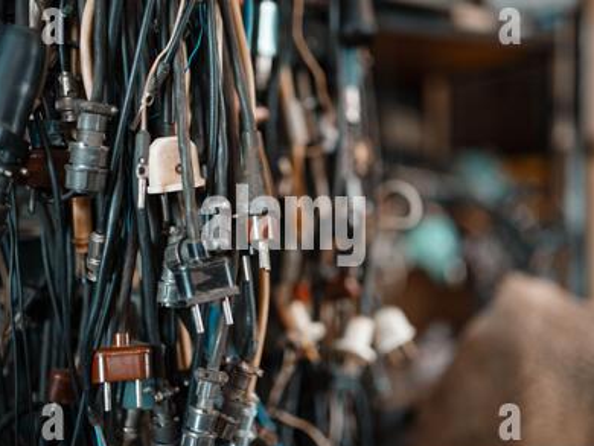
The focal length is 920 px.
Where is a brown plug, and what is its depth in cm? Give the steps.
Position in the image: (122, 367)
Endpoints: (104, 408), (143, 344)
Apparent size = √((143 - 104)² + (408 - 344)²) = 75 px
True size ≈ 4.8 cm
Distance from the camera = focal length · true size / apparent size = 920 · 4.8 / 75 = 58.9 cm
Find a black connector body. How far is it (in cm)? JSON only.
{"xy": [3, 124], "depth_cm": 53.3}
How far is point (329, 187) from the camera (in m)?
0.808
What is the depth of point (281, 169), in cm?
74.4
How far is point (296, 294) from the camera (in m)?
0.768
